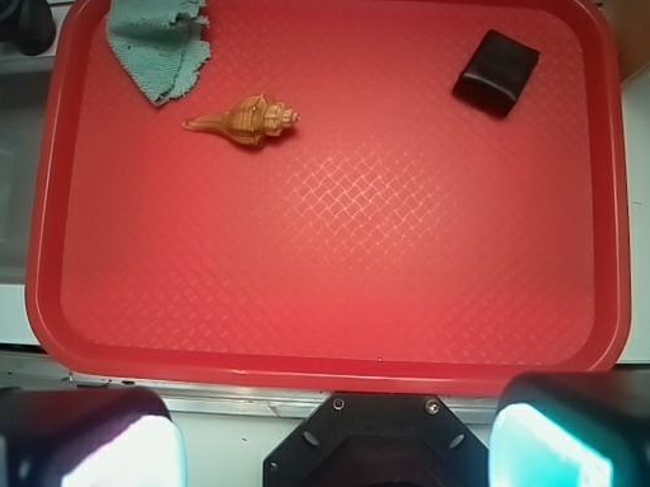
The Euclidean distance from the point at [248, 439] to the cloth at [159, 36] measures 30 cm.
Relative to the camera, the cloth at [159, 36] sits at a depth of 31 cm.
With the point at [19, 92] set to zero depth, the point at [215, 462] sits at -4 cm.
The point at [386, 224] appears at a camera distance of 30 cm.
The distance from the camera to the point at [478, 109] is 32 cm.
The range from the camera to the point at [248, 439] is 29 cm.
